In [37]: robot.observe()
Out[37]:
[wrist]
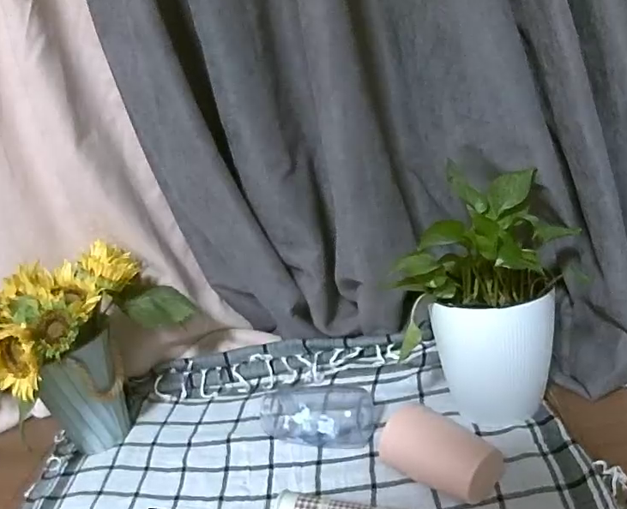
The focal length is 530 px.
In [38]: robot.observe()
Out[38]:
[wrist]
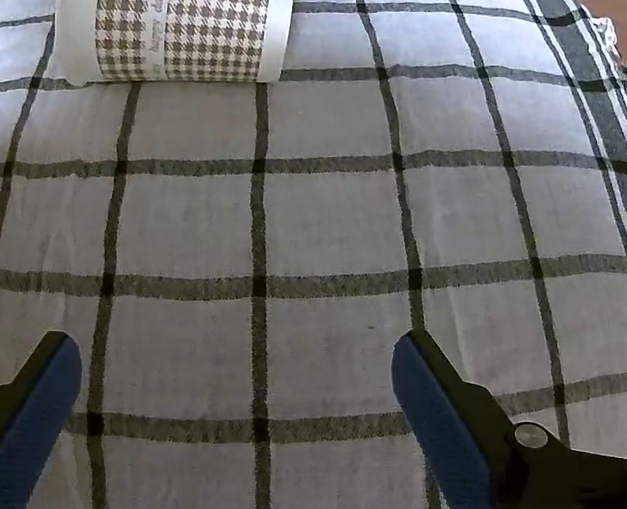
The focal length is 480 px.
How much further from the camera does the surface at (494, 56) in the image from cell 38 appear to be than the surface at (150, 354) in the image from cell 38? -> By about 0.075 meters.
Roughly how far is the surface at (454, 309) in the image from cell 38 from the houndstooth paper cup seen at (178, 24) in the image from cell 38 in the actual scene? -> About 0.152 meters apart.
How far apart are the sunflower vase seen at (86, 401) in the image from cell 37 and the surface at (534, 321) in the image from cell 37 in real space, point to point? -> Around 0.569 meters, point to point.
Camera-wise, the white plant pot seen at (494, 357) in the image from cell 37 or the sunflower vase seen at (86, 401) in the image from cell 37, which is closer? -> The white plant pot is closer to the camera.
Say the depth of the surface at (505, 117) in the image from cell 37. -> I'd estimate 0.547 meters.
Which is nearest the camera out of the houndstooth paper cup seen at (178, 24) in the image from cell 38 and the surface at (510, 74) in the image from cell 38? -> Should be the houndstooth paper cup seen at (178, 24) in the image from cell 38.
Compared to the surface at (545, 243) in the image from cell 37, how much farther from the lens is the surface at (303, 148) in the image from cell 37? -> 0.120 meters, approximately.
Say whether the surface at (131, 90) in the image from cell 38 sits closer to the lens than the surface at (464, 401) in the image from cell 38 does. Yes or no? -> No.
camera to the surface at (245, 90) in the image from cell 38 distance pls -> The depth is 0.209 meters.
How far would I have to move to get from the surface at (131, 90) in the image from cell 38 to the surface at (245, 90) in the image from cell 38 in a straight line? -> Around 0.054 meters, point to point.
